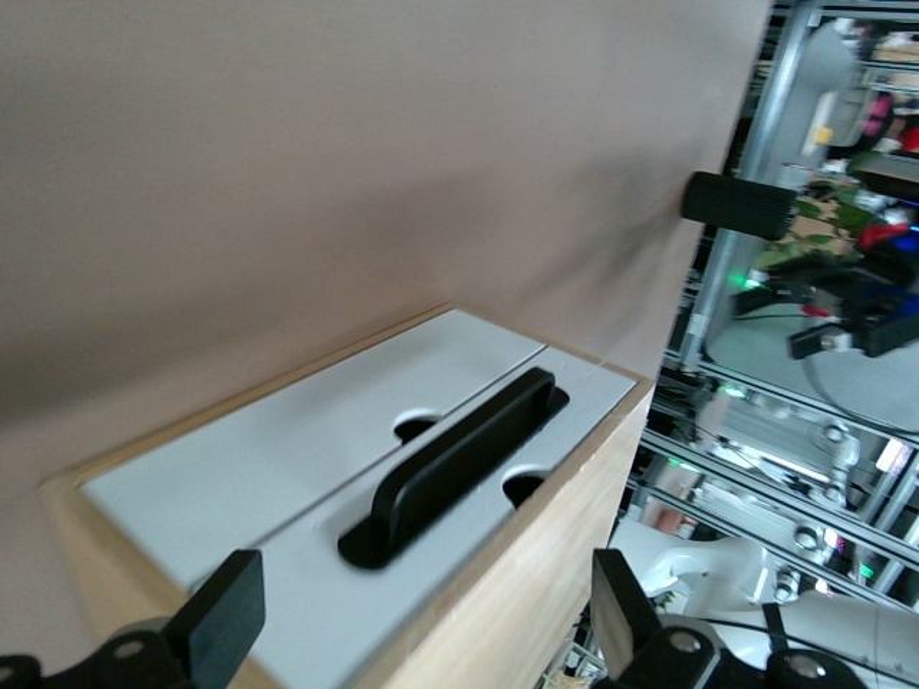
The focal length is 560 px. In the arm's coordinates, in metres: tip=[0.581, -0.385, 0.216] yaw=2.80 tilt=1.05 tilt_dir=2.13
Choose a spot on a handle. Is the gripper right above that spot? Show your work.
Handle: pixel (453, 467)
Going straight down, the gripper lands at: (70, 319)
Error right in the picture ≈ 0.088 m
Error up in the picture ≈ -0.081 m
Picture right, in the arm's axes = (cos(yaw), sin(yaw)) = (cos(2.80), sin(2.80)) = (-0.942, 0.335)
Picture up, in the arm's axes = (-sin(yaw), cos(yaw)) = (-0.335, -0.942)
Move = error right × picture right + error up × picture up = 0.088 × (-0.942, 0.335) + (-0.081) × (-0.335, -0.942) = (-0.056, 0.106) m
New position = tip + move = (0.581, -0.385) + (-0.056, 0.106) = (0.525, -0.279) m
Distance to move = √((-0.056)² + 0.106²) = 0.120 m
Lined up (within 0.02 m)? 0.120 ≥ 0.02, so no
